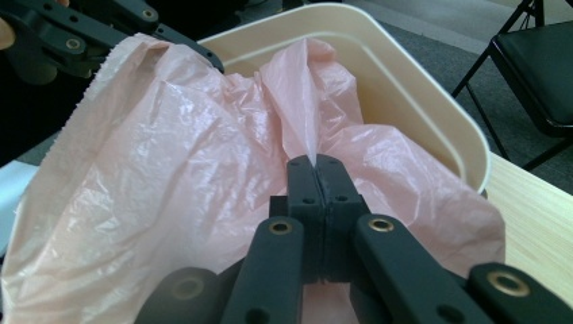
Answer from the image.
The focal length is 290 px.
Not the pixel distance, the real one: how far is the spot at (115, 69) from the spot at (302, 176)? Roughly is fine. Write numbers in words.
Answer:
ten centimetres
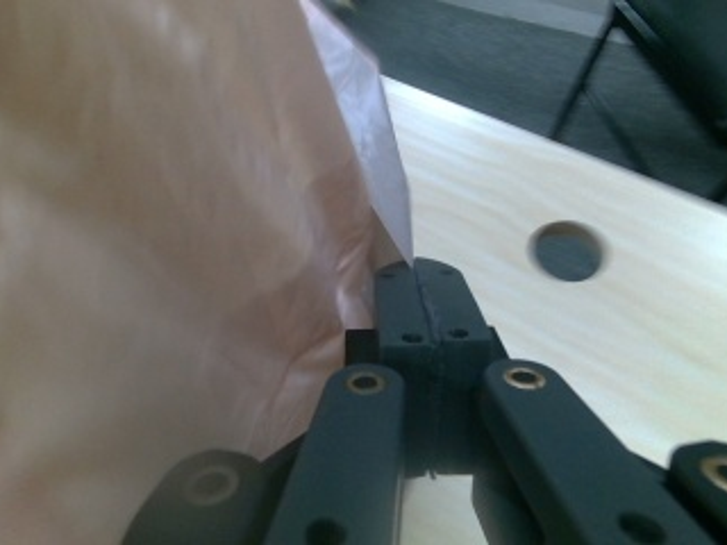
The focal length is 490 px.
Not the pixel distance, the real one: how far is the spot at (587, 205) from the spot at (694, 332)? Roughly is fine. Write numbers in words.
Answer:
eleven centimetres
